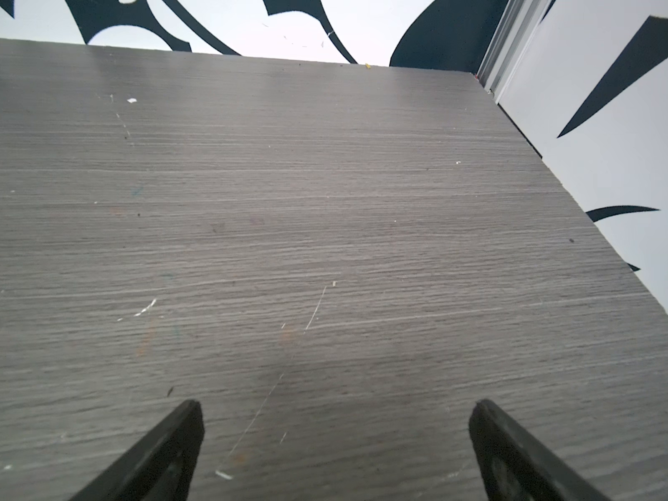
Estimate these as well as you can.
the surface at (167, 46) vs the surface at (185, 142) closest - The surface at (185, 142)
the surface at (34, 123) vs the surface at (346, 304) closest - The surface at (346, 304)
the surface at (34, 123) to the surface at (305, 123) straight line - 23 centimetres
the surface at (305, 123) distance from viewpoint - 28 centimetres
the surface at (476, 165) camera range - 27 centimetres
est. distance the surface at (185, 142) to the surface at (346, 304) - 19 centimetres
